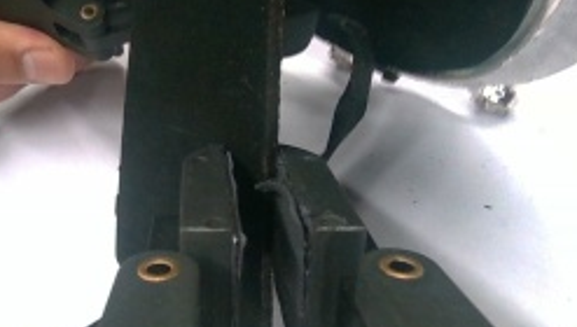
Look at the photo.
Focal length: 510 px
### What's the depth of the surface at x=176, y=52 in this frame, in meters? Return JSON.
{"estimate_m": 0.099}

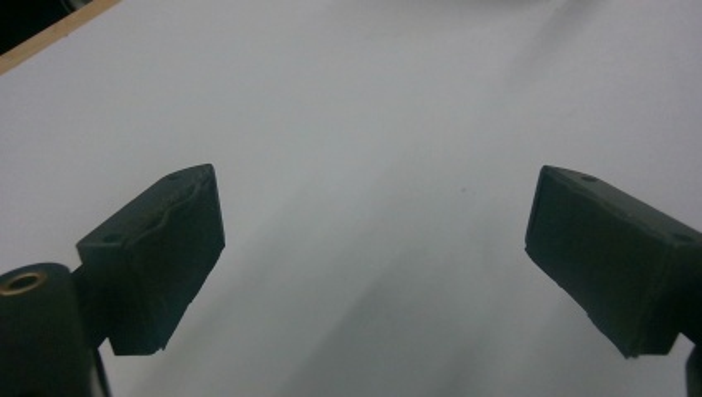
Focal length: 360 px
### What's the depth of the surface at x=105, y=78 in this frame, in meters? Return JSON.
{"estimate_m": 0.255}

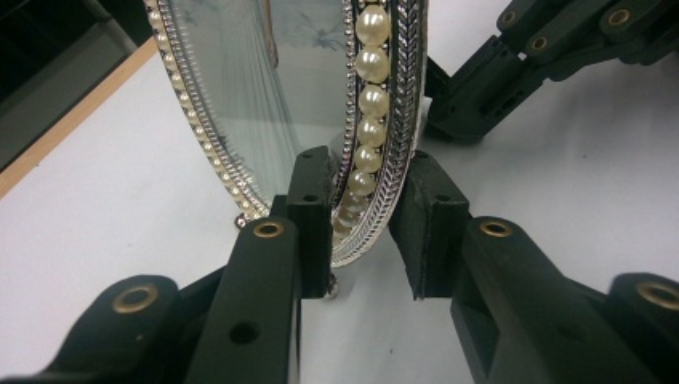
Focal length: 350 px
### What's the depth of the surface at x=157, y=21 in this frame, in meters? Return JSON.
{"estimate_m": 0.119}

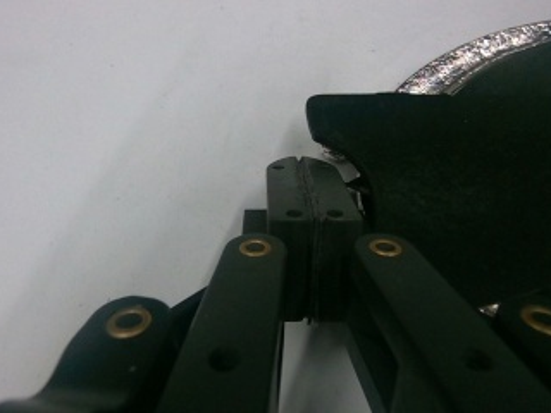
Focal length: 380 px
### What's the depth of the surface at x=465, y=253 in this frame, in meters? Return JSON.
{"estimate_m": 0.092}

